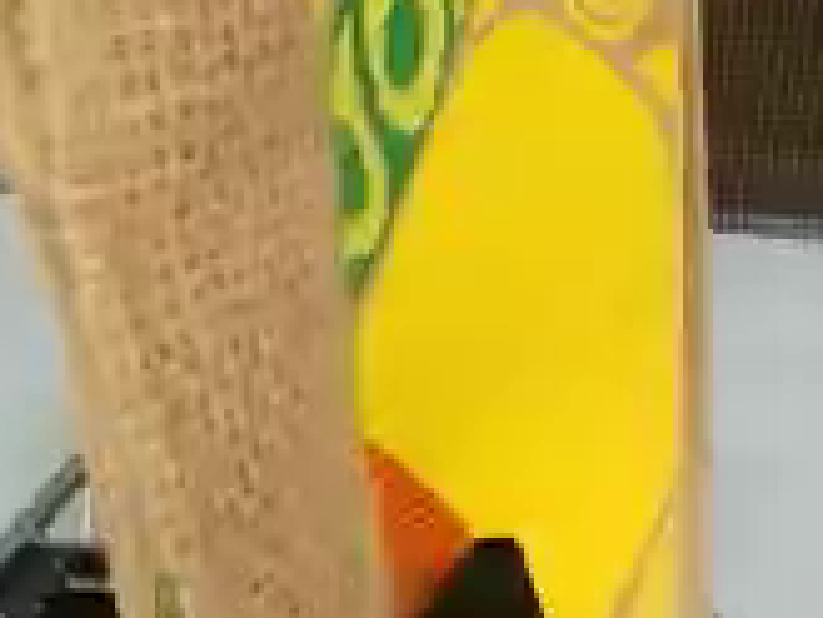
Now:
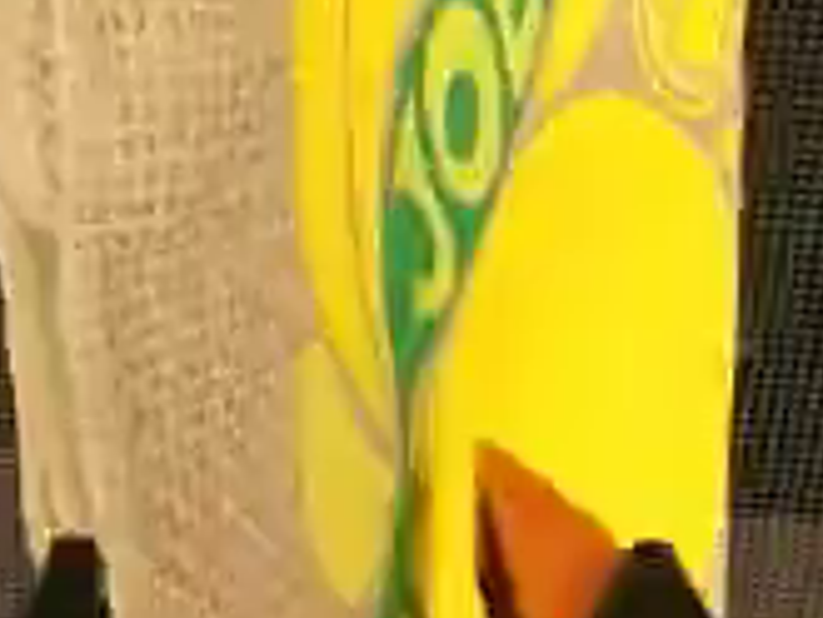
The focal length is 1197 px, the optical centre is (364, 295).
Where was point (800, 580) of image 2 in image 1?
[777, 8]
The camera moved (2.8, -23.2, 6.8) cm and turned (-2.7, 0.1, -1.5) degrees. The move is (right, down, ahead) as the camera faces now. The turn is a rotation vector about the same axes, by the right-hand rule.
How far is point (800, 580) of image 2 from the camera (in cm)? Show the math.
In image 1: (777, 8)
Lens distortion: small
With the camera's turn undone = (777, 8) rotated by (2.7, -0.1, 1.5) degrees = (788, -41)
Disparity in y = -41 - 580 = -621 px
Pixels from centre = -41 - 295 = -336 px
Depth = (focal length · move down - pixels from centre · move ahead) / disparity = (1197 · (-23.2) - (-336) · 6.8) / (-621) = (-27770.4 - (-2284.8)) / (-621) = -25485.6 / (-621) = 41.0 cm
